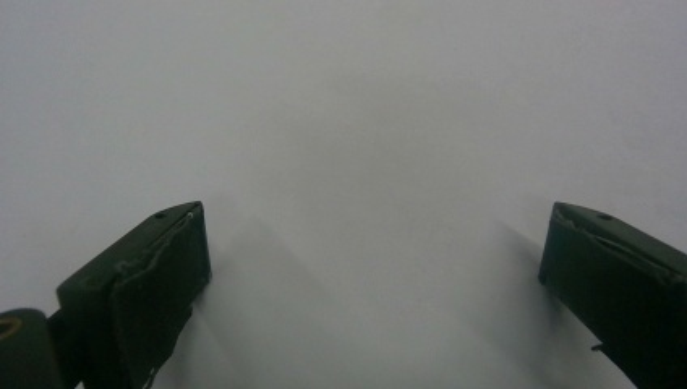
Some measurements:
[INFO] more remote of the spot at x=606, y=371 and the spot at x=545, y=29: The spot at x=545, y=29
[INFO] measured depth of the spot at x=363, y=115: 5 inches
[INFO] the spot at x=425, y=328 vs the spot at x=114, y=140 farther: The spot at x=114, y=140
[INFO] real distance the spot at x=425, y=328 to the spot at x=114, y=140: 5 inches
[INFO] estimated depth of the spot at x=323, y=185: 5 inches
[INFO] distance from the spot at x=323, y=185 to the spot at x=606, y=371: 4 inches
